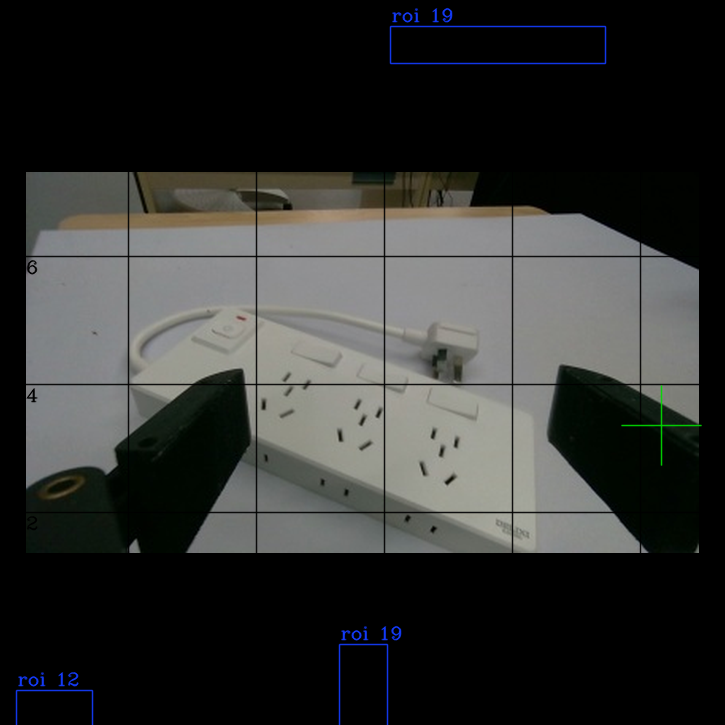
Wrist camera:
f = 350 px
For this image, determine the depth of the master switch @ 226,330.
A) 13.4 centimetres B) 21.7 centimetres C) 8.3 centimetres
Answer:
B)
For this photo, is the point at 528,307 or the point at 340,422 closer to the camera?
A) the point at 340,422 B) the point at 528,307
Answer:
A)
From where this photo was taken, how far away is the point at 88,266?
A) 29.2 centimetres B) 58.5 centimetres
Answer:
A)
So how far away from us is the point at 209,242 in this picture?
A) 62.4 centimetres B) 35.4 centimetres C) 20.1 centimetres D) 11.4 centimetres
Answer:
B)
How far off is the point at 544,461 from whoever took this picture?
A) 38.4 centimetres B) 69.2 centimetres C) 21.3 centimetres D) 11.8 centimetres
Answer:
C)
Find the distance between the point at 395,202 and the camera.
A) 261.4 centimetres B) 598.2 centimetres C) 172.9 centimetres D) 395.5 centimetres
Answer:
C)
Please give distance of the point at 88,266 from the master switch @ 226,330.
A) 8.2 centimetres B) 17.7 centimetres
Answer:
B)
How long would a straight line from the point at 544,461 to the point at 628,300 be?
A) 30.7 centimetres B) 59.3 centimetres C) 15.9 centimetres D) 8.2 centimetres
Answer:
A)
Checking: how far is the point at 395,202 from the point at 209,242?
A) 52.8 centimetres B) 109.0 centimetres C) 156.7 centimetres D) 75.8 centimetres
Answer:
C)
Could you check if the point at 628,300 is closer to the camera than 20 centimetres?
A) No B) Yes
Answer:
A)
